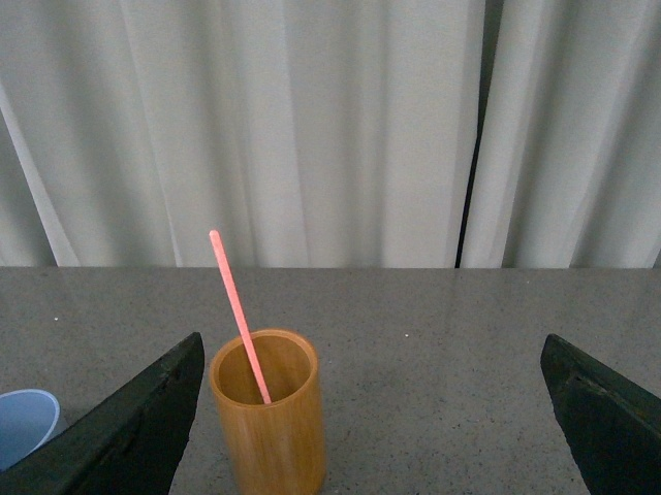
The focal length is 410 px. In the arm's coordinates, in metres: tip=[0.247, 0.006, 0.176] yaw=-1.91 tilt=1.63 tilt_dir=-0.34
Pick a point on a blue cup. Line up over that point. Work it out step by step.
Blue cup: at (31, 418)
Spot straight below the gripper: below the image
Offset right in the image ≈ -0.239 m
Offset up in the image ≈ 0.139 m
Image right, in the arm's axes = (cos(yaw), sin(yaw)) = (cos(-1.91), sin(-1.91)) = (-0.333, -0.943)
Image up, in the arm's axes = (-sin(yaw), cos(yaw)) = (0.943, -0.333)
Move = offset right × image right + offset up × image up = -0.239 × (-0.333, -0.943) + 0.139 × (0.943, -0.333) = (0.211, 0.179) m
Goal = tip + move = (0.247, 0.006) + (0.211, 0.179) = (0.458, 0.185) m
Distance to move = √(0.211² + 0.179²) = 0.277 m
Already lined up (within 0.02 m)? 0.277 ≥ 0.02, so no
